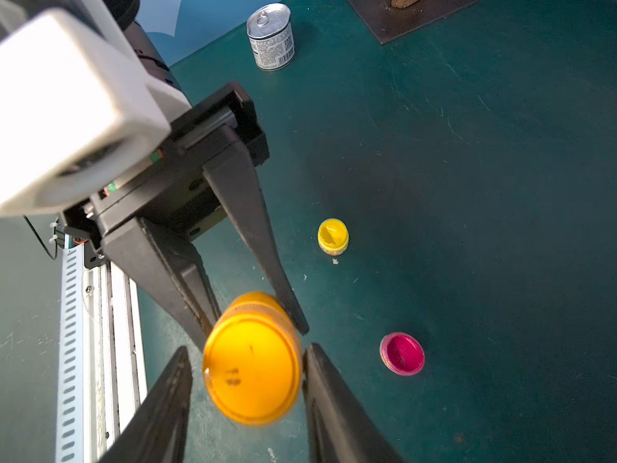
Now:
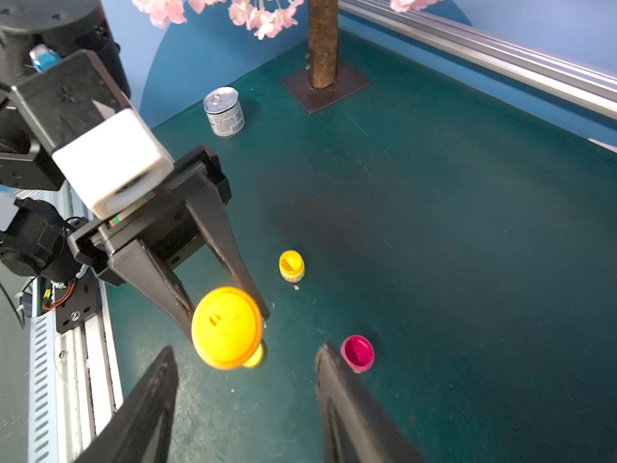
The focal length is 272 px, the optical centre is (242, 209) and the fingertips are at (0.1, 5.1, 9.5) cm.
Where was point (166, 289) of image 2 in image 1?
[173, 287]
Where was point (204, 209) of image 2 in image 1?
[227, 181]
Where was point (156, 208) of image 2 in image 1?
[162, 176]
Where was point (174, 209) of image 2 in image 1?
[188, 177]
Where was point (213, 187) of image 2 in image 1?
[242, 149]
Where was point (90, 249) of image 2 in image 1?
[83, 221]
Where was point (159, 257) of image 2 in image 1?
[171, 234]
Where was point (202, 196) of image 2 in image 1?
[225, 162]
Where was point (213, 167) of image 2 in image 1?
[245, 118]
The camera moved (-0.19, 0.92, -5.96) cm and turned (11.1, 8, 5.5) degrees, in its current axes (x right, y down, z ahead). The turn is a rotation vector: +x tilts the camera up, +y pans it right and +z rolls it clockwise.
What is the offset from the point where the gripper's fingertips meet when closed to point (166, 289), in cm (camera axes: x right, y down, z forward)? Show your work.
Same point in image 1: (173, 287)
Lens distortion: small
Corrected for the turn = (173, 287) rotated by (-11.1, -8, -5.5) degrees = (135, 363)
Shift in y = 363 - 289 = 74 px
Pixels from centre = 363 - 209 = 154 px
Depth = (focal length * move down - pixels from centre * move ahead) / shift = (272 * 0.92 - 154 * (-5.96)) / 74 = (250.24 - (-917.84)) / 74 = 1168.08 / 74 = 15.8 cm
Right of the camera ~ -4.4 cm
Down from the camera ~ 4.3 cm
Offset = (right, down, depth) - fingertips = (-4.4, 4.3, 15.8) - (0.1, 5.1, 9.5) = (-4.5, -0.8, 6.3) cm
Between the fingers? no
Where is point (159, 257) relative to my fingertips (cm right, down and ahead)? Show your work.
Same point in image 1: (171, 234)
Lens distortion: small
Corrected for the turn = (171, 234) rotated by (-11.1, -8, -5.5) degrees = (130, 301)
Shift in y = 301 - 257 = 44 px
Pixels from centre = 301 - 209 = 92 px
Depth = (focal length * move down - pixels from centre * move ahead) / shift = (272 * 0.92 - 92 * (-5.96)) / 44 = (250.24 - (-548.32)) / 44 = 798.56 / 44 = 18.1 cm
Right of the camera ~ -5.5 cm
Down from the camera ~ 3.0 cm
Offset = (right, down, depth) - fingertips = (-5.5, 3.0, 18.1) - (0.1, 5.1, 9.5) = (-5.6, -2.1, 8.6) cm
Between the fingers? no
